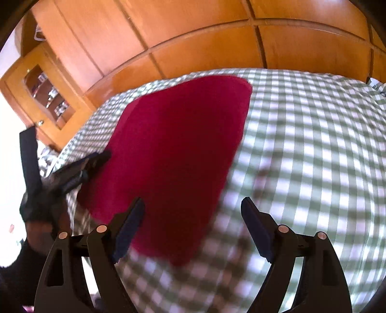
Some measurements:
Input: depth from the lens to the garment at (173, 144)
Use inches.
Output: 7.7 in.
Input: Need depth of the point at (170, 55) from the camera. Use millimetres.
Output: 439 mm.
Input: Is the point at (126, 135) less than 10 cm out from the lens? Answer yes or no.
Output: No.
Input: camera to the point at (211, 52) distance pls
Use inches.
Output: 15.0 in.
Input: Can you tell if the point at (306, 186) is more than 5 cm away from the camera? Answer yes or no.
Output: Yes.
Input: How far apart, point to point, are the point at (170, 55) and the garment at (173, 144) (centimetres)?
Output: 43.9 cm.
